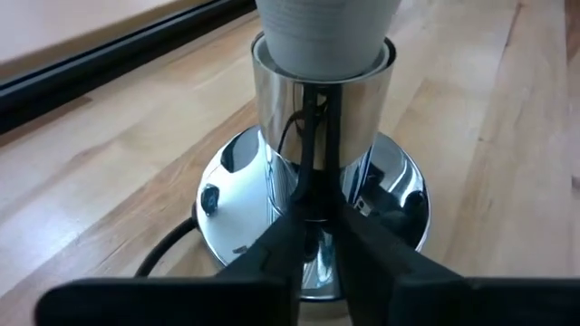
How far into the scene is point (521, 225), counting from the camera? Approximately 128 mm.
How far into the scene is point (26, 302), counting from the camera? Approximately 107 mm.
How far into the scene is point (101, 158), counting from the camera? Approximately 156 mm.
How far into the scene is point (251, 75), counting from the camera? Approximately 211 mm.
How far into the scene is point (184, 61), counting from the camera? Approximately 225 mm.
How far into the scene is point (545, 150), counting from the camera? Approximately 160 mm.
